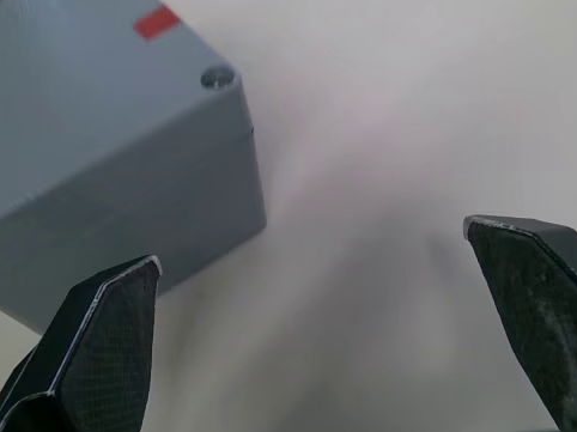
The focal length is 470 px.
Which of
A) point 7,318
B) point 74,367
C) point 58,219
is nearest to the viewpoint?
point 74,367

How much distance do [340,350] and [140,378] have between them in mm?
55

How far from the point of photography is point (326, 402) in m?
0.12

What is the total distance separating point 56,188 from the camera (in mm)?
84

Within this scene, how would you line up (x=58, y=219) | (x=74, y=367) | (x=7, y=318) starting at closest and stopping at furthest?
(x=74, y=367), (x=58, y=219), (x=7, y=318)

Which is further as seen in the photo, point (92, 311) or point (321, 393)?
point (321, 393)

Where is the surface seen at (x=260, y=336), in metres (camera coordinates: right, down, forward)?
(-0.008, 0.032, 0.126)

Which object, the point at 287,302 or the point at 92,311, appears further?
the point at 287,302

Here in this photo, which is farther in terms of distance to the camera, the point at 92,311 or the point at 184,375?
the point at 184,375

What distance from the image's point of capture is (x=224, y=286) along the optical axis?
0.440 ft

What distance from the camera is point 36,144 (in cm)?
9.0

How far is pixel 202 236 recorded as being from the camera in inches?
4.89

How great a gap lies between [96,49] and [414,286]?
0.10 metres

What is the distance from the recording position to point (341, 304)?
0.13m

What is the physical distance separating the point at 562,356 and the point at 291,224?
8.5 cm

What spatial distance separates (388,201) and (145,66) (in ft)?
0.27

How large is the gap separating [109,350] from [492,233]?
7.4 centimetres

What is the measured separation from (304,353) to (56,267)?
0.210 ft

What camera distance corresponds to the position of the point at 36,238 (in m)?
0.09

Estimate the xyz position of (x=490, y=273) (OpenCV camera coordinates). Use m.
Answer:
(0.041, 0.012, 0.098)

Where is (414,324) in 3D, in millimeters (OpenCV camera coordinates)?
(33, 28, 124)

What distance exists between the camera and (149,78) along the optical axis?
0.325 feet

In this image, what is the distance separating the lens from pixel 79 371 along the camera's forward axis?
2.48 inches
